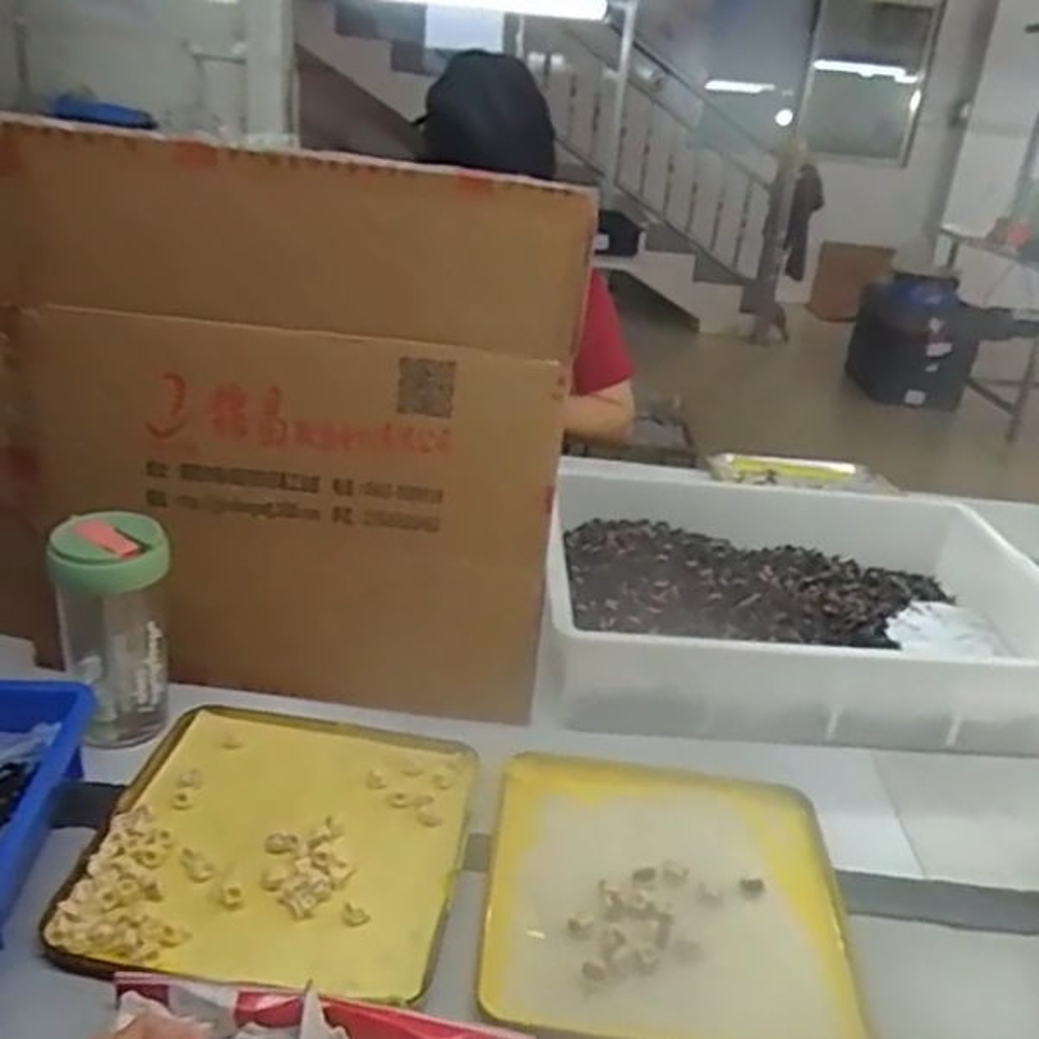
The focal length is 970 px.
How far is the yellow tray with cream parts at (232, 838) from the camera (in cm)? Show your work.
Edge pixels: (46, 911), (432, 966)
True size ≈ 27.0 cm
Size in the image = √((432 - 46)² + (966 - 911)²) = 390 px
Depth = focal length · true size / size in the image = 970 · 27.0 / 390 = 67.2 cm
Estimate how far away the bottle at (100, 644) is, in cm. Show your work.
Edge pixels: (109, 510), (109, 748)
True size ≈ 17.9 cm
Size in the image = 748 - 510 = 238 px
Depth = focal length · true size / size in the image = 970 · 17.9 / 238 = 73.0 cm
